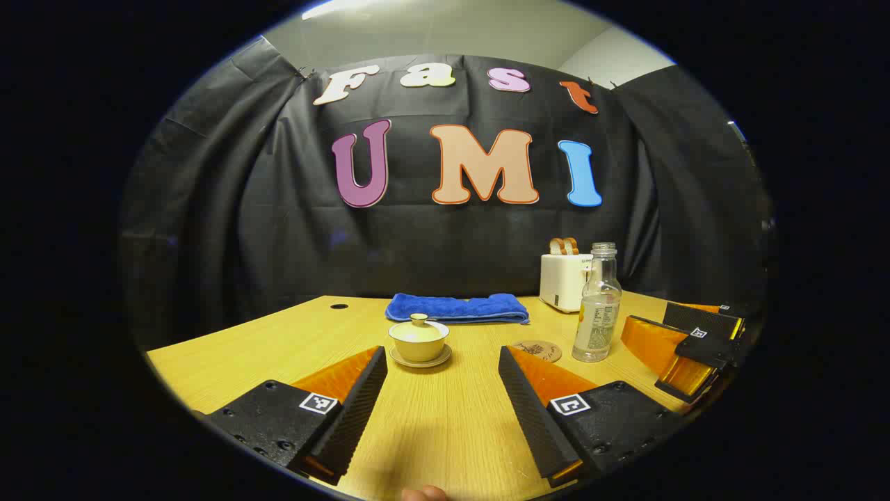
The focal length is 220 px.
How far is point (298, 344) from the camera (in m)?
0.309
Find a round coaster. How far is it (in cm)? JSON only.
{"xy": [537, 350], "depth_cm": 30.2}
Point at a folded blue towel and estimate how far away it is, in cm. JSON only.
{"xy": [457, 307], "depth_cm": 48.1}
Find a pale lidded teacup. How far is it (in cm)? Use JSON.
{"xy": [418, 340], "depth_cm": 26.8}
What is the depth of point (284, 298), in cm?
63.8
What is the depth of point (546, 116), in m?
0.641
